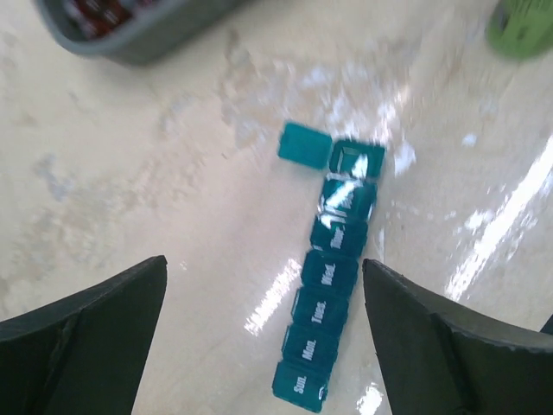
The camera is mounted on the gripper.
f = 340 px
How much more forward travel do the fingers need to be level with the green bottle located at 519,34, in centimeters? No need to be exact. 15 centimeters along the approach axis.
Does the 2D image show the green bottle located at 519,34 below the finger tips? No.
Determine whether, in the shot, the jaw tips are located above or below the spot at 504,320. The jaw tips appear above the spot at 504,320 in the shot.
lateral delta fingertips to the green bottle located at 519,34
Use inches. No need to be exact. Looks like 6 inches to the right.
